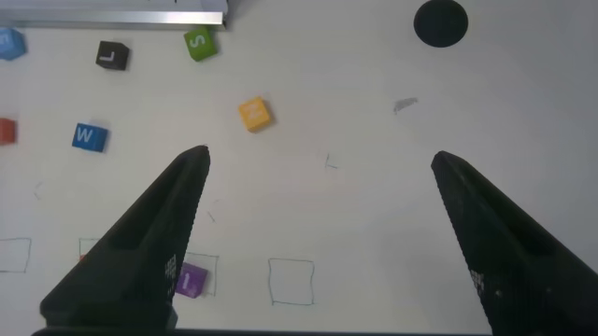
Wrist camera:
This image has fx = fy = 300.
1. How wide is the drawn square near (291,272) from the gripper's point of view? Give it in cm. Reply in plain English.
Width-wise, the drawn square near (291,272) comes in at 4.7 centimeters.
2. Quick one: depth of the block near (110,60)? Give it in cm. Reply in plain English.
The block near (110,60) sits 36.2 centimeters from the camera.
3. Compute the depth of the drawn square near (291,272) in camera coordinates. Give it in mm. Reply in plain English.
The depth of the drawn square near (291,272) is 333 millimeters.
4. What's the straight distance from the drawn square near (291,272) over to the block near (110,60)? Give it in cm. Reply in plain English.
Between the drawn square near (291,272) and the block near (110,60), the distance is 33.0 centimeters.
